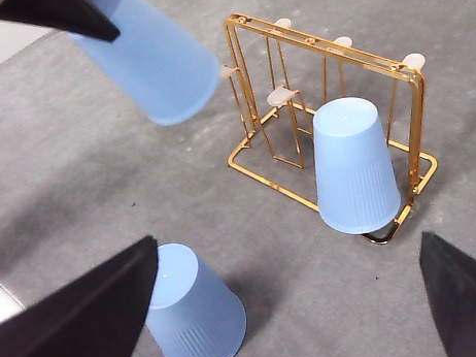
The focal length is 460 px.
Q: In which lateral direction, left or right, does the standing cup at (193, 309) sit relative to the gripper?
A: Left.
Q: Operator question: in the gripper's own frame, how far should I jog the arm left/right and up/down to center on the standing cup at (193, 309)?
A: 7.5 centimetres to the left, 18.4 centimetres down.
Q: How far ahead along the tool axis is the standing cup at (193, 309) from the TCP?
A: 18.7 centimetres.
